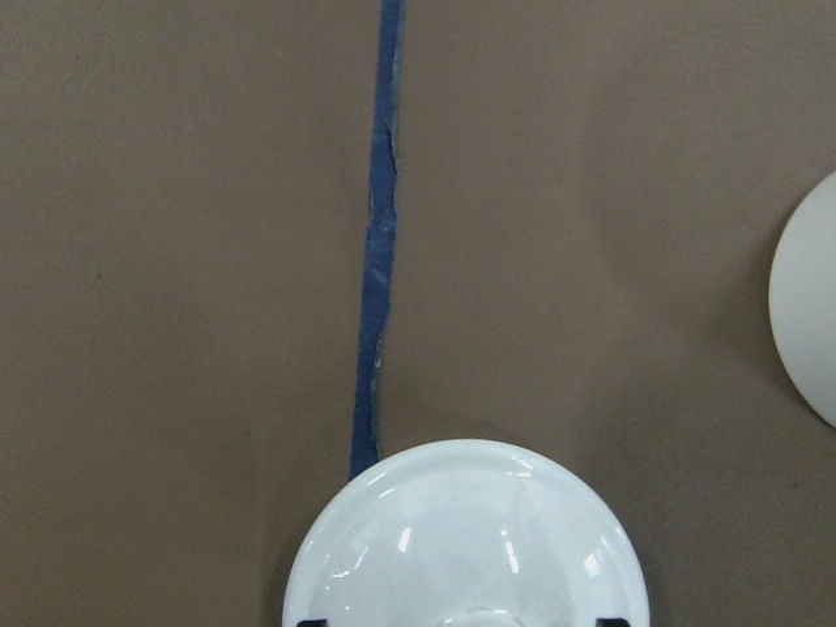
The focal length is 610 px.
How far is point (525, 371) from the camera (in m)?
0.194
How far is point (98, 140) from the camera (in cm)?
19.0
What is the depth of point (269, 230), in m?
0.192
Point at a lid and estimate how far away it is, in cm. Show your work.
Position in the image: (464, 550)
Endpoints: (307, 532), (625, 532)
Apparent span = 625 − 307 = 318 px
Real span ≈ 9.2 cm
Distance from the camera = focal length × real span / apparent span = 610 × 9.2 / 318 = 17.6 cm
